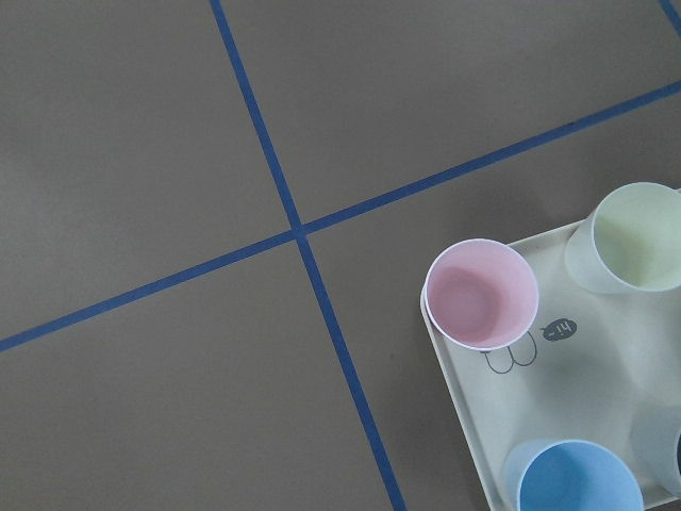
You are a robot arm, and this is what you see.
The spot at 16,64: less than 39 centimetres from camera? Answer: no
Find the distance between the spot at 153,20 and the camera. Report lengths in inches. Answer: 19.8 inches
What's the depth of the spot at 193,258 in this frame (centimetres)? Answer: 44.8 centimetres
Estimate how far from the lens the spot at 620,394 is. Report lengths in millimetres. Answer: 394 millimetres
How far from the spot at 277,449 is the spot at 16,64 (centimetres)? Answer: 46.5 centimetres
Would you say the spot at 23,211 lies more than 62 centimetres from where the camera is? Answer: no
